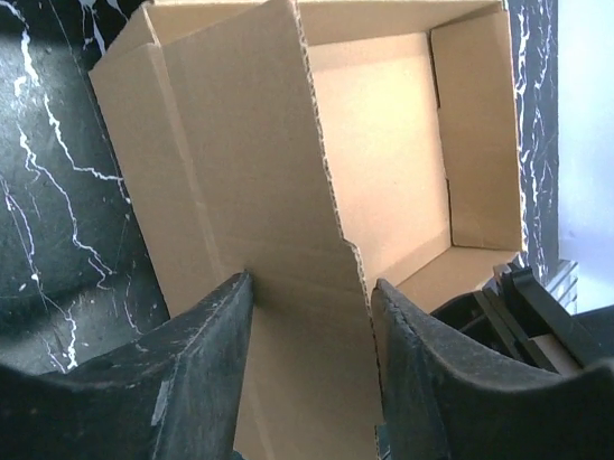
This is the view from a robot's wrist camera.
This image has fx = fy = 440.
Distance, pixel 252,448 to pixel 62,348 (millimeters)? No need to be exact. Spell it out. -> Ninety-three millimetres
the depth at pixel 62,348 (millimeters)? No need to be exact. Spell it out. -> One hundred eighty-two millimetres
Depth-wise, which is further back, pixel 422,329 or pixel 245,259? -> Pixel 245,259
I'm trying to tell which is farther from the camera, pixel 428,411 or pixel 44,292. -> Pixel 44,292
For my depth test, please say which of pixel 400,87 and pixel 252,448 is the farther object. -> Pixel 400,87
Can you estimate how far pixel 245,259 is from pixel 44,292 (millimeters)? No need to be exact. Spell it out. -> Eighty-nine millimetres
